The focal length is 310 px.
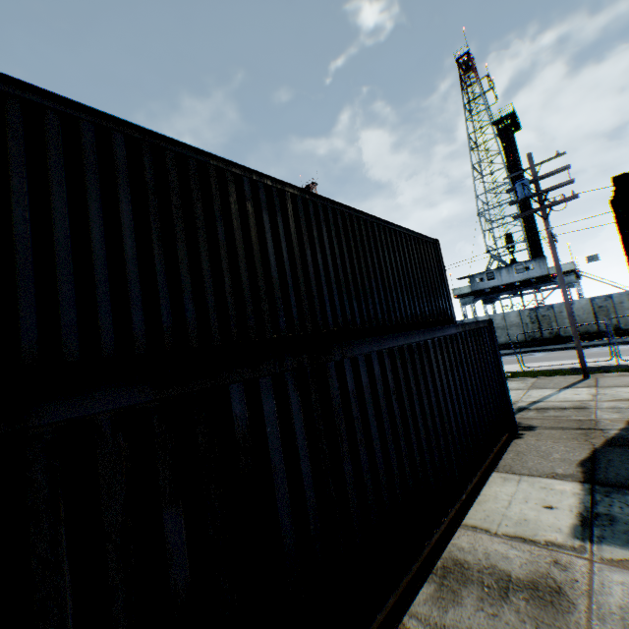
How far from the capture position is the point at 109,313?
324cm

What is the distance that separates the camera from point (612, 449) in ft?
20.9

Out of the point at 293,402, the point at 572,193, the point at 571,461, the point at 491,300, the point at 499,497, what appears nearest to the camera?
the point at 293,402

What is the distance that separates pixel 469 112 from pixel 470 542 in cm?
4972

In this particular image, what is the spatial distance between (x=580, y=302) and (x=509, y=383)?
17.6 m

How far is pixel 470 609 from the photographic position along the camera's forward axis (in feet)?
11.0

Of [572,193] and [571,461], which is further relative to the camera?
[572,193]

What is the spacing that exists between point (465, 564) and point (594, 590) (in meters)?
1.26

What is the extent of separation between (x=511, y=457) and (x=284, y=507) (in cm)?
629

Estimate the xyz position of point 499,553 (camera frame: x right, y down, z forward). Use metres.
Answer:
(2.40, 3.09, 4.07)

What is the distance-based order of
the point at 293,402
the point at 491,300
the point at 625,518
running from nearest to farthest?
the point at 293,402 → the point at 625,518 → the point at 491,300

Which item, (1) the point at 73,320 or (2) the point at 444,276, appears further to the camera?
(2) the point at 444,276

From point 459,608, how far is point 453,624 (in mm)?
215

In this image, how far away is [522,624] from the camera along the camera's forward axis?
3090 mm

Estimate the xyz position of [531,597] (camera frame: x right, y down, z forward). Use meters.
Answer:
(2.32, 3.03, 3.37)

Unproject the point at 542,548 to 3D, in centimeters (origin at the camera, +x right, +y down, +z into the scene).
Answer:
(291, 300, 403)

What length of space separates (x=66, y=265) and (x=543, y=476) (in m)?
7.95

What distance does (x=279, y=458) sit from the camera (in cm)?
269

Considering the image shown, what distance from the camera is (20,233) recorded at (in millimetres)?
2848

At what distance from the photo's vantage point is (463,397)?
6082mm

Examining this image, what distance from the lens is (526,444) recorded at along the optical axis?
7.31 metres

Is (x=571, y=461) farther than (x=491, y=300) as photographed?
No

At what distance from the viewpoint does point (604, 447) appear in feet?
21.4
